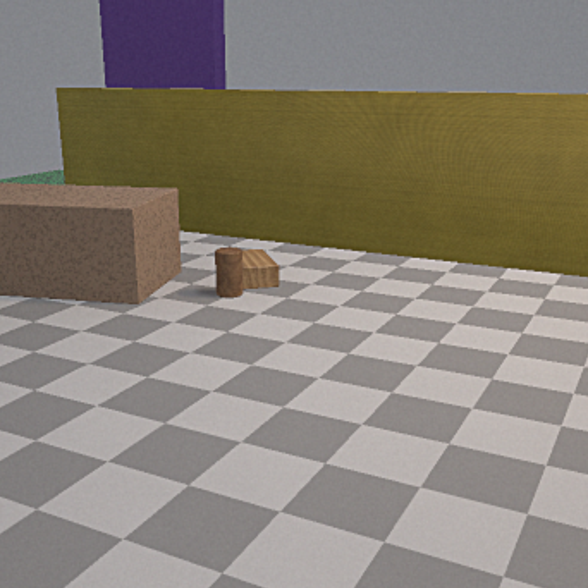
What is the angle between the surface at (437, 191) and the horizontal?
90 degrees

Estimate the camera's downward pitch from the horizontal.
17 degrees

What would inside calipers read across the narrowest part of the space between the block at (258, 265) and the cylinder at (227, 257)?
0.007 m

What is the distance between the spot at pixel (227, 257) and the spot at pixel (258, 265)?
0.050 m

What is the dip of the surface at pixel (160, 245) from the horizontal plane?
90 degrees

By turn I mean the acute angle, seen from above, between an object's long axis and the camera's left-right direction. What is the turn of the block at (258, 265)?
75 degrees

